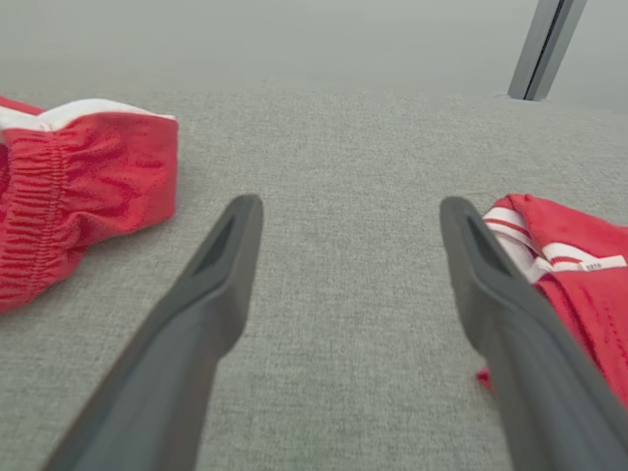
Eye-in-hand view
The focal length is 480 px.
(1) What's the camera's distance to point (153, 378) in inches? Reply in plain English.
Solution: From the lens, point (153, 378) is about 2.8 inches away.
(2) How far does point (153, 378) sit from point (308, 448) in inches? Reply in plain English.
Solution: A string stretched from point (308, 448) to point (153, 378) would measure 4.3 inches.
(3) Guess how far point (380, 348) is from the lens. Report lengths in inches. Reply in plain English.
Solution: Point (380, 348) has a depth from the camera of 7.5 inches.
(4) camera to point (525, 31) distance pls
Report lengths in inches. Reply in plain English.
Solution: The distance between the lens and point (525, 31) is 24.6 inches.
(5) So how far is point (477, 84) from point (374, 59) in inches? Reply in plain English.
Solution: In the real scene, point (477, 84) and point (374, 59) are separated by 6.4 inches, point to point.
(6) what is distance of point (308, 448) to the camera
Report lengths in inches. Reply in plain English.
Solution: Seen from the camera, point (308, 448) lies at a depth of 6.5 inches.
(7) Which one is more distant from the lens: point (477, 84) or point (424, 164)? Reply in plain English.
Solution: Of point (477, 84) and point (424, 164), the more remote from the camera is point (477, 84).
(8) So how far away from us is point (374, 59) in this picture in inches? Reply in plain English.
Solution: The distance from the camera to point (374, 59) comes out to 26.6 inches.
